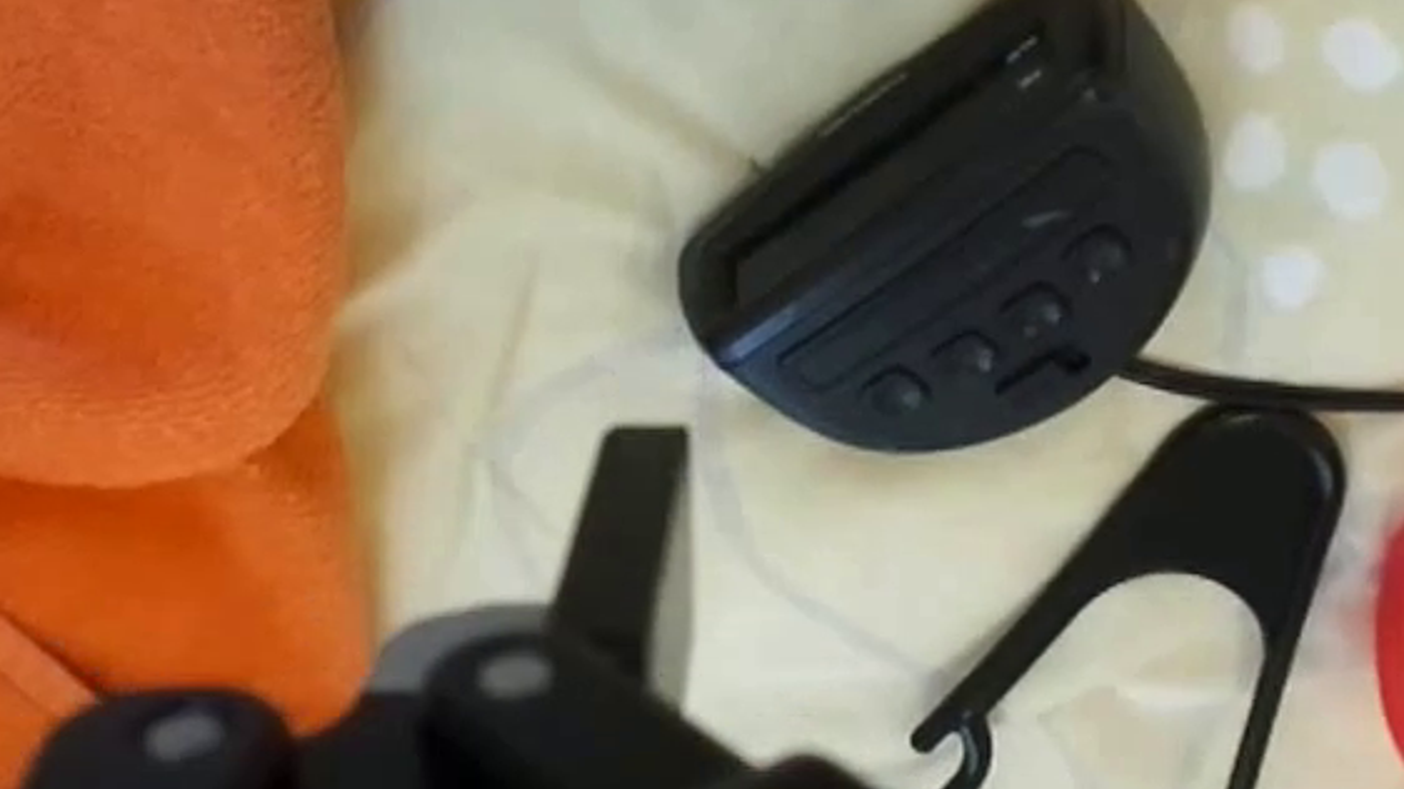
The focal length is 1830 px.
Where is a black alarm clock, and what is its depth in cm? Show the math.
Location: (935, 275)
Edge pixels: (759, 396), (1187, 90)
Apparent size = √((1187 − 759)² + (396 − 90)²) = 526 px
True size ≈ 9.5 cm
Depth = focal length × true size ÷ apparent size = 1830 × 9.5 ÷ 526 = 33.1 cm
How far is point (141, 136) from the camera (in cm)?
31.7
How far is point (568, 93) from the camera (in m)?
0.34
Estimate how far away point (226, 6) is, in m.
0.30
